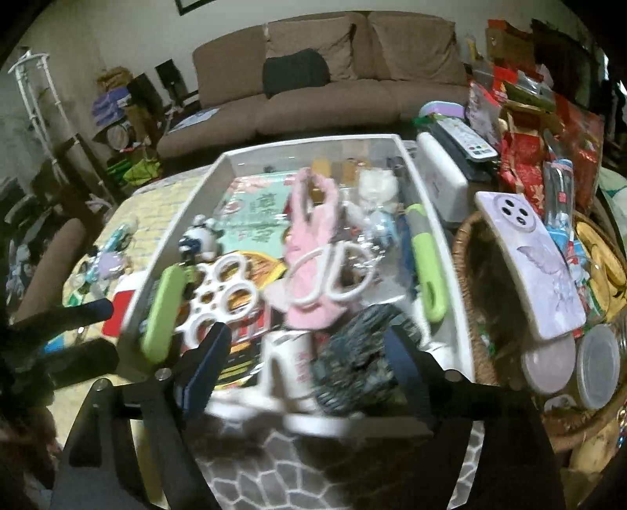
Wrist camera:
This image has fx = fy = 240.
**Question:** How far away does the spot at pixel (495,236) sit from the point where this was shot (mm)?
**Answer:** 168 mm

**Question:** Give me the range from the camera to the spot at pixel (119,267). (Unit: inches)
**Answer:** 15.2 in

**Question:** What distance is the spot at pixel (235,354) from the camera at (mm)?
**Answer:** 199 mm

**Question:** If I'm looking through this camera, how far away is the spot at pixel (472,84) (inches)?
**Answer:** 10.7 in

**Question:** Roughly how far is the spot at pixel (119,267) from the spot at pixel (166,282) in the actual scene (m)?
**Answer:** 0.295 m

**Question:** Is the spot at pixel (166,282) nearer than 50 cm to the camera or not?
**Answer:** yes

